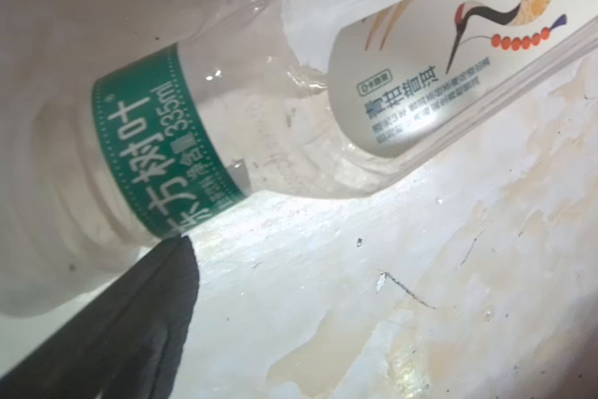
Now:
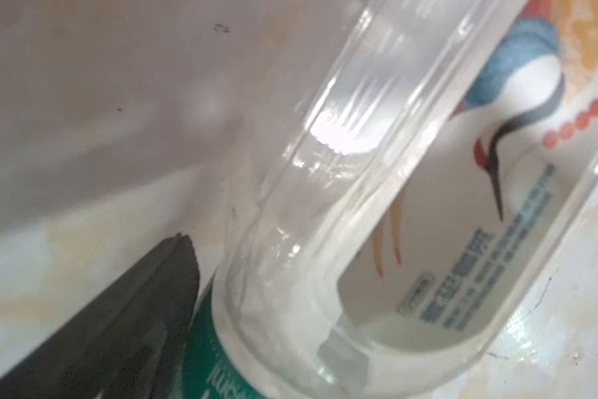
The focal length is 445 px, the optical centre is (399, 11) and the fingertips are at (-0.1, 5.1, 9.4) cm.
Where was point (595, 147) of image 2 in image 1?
[514, 67]
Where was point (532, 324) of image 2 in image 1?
[457, 280]
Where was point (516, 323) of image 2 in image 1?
[445, 274]
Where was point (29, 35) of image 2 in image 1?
out of view
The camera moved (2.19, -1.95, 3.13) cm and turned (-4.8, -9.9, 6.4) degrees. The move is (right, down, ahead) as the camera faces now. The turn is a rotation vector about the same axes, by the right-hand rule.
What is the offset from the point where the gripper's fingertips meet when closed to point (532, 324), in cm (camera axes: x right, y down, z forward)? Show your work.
Match in image 1: (457, 280)
Lens distortion: small
Corrected for the turn = (457, 280) rotated by (4.8, 9.9, -6.4) degrees = (561, 229)
Shift in y = 229 − 324 = -95 px
Pixels from centre = 229 − 11 = 218 px
Depth = (focal length × move down − pixels from centre × move ahead) ÷ shift = (445 × (-1.95) − 218 × 3.13) ÷ (-95) = (-867.75 − 682.34) ÷ (-95) = -1550.09 ÷ (-95) = 16.3 cm
Right of the camera ≈ 4.9 cm
Down from the camera ≈ 10.8 cm
Offset = (right, down, depth) − fingertips = (4.9, 10.8, 16.3) − (-0.1, 5.1, 9.4) = (5.0, 5.7, 6.9) cm
Between the fingers? no
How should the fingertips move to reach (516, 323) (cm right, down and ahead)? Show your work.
Match in image 1: (445, 274)
Lens distortion: small
Corrected for the turn = (445, 274) rotated by (4.8, 9.9, -6.4) degrees = (548, 224)
Shift in y = 224 − 323 = -99 px
Pixels from centre = 224 − 11 = 213 px
Depth = (focal length × move down − pixels from centre × move ahead) ÷ shift = (445 × (-1.95) − 213 × 3.13) ÷ (-99) = (-867.75 − 666.69) ÷ (-99) = -1534.44 ÷ (-99) = 15.5 cm
Right of the camera ≈ 4.1 cm
Down from the camera ≈ 10.2 cm
Offset = (right, down, depth) − fingertips = (4.1, 10.2, 15.5) − (-0.1, 5.1, 9.4) = (4.2, 5.1, 6.1) cm
Between the fingers? no
